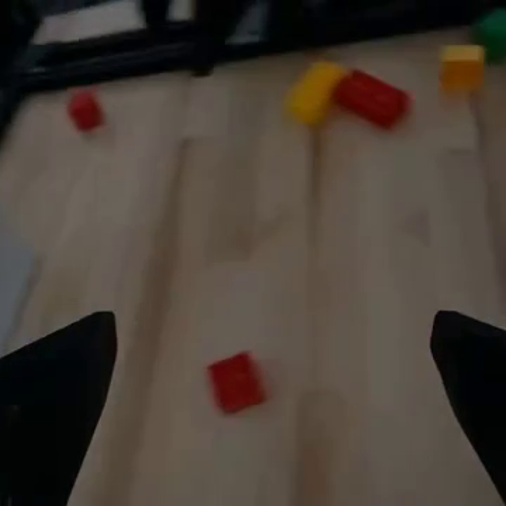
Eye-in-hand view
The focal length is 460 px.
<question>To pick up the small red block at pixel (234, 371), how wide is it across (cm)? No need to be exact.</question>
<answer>3 cm</answer>
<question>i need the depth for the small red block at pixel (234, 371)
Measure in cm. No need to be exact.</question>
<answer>31 cm</answer>
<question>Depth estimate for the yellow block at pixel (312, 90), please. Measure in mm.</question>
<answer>437 mm</answer>
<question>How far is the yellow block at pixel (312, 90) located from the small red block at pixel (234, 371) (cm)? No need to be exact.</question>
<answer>28 cm</answer>
